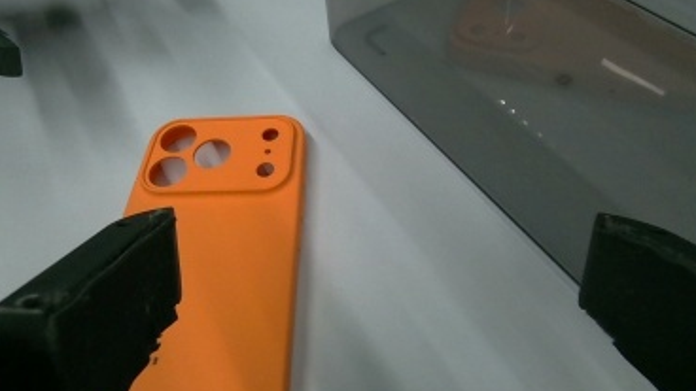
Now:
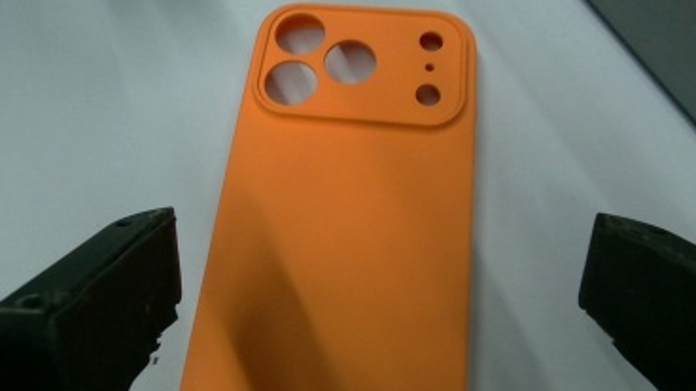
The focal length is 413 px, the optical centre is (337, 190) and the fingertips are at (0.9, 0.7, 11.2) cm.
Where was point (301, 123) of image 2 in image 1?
[174, 198]
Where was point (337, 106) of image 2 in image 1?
[200, 183]
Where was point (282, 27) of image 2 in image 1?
[168, 136]
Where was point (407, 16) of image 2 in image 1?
[254, 120]
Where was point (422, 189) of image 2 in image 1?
[259, 234]
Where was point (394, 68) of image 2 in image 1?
[242, 154]
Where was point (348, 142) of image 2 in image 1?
[208, 207]
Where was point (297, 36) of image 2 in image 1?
[178, 141]
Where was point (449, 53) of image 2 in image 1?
[282, 141]
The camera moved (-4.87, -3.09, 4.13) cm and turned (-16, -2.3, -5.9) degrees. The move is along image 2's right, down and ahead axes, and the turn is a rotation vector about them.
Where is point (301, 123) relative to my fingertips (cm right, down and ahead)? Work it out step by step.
Same point in image 1: (174, 198)
Lens distortion: small
With the camera's turn undone = (174, 198) rotated by (16, 2.3, 5.9) degrees = (193, 64)
Shift in x = 193 - 301 = -108 px
Pixels from centre = 193 - 337 = -144 px
Depth = (focal length * move right - pixels from centre * move ahead) / shift = (413 * (-4.87) - (-144) * 4.13) / (-108) = (-2011.31 - (-594.72)) / (-108) = -1416.59 / (-108) = 13.1 cm
Right of the camera = (x - centre x) * depth / focal length = (301 - 337) * 13.1 / 413 = -1.1 cm
Down from the camera = (y - centre y) * depth / focal length = (123 - 190) * 13.1 / 413 = -2.1 cm
Offset = (right, down, depth) - fingertips = (-1.1, -2.1, 13.1) - (0.9, 0.7, 11.2) = (-2.0, -2.8, 1.9) cm
If I closed now, would that point be between the fingertips? no
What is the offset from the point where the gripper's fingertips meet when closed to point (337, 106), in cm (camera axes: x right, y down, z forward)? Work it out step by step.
Same point in image 1: (200, 183)
Lens distortion: small
With the camera's turn undone = (200, 183) rotated by (16, 2.3, 5.9) degrees = (220, 51)
Shift in x = 220 - 337 = -117 px
Pixels from centre = 220 - 337 = -117 px
Depth = (focal length * move right - pixels from centre * move ahead) / shift = (413 * (-4.87) - (-117) * 4.13) / (-117) = (-2011.31 - (-483.21)) / (-117) = -1528.1 / (-117) = 13.1 cm
Right of the camera = (x - centre x) * depth / focal length = (337 - 337) * 13.1 / 413 = 0.0 cm
Down from the camera = (y - centre y) * depth / focal length = (106 - 190) * 13.1 / 413 = -2.7 cm
Offset = (right, down, depth) - fingertips = (0.0, -2.7, 13.1) - (0.9, 0.7, 11.2) = (-0.9, -3.4, 1.9) cm
If I closed now, would that point be between the fingertips? no
